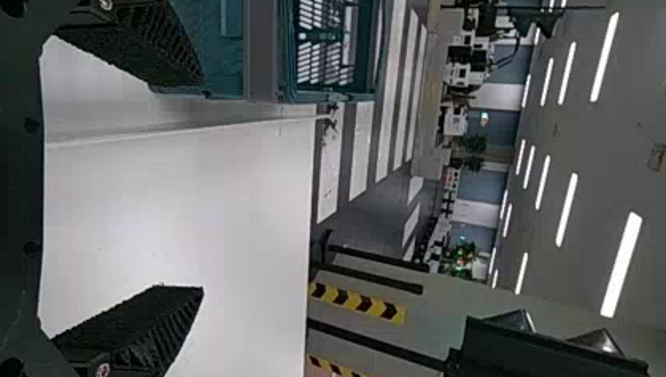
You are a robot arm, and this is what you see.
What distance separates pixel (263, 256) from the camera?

Approx. 24.2in.

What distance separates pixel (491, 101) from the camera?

Approx. 522.2in.

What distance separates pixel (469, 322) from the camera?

Approx. 65.6in.

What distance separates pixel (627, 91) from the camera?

Approx. 164.8in.

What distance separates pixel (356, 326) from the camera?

Approx. 104.9in.

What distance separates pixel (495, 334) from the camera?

Approx. 63.7in.

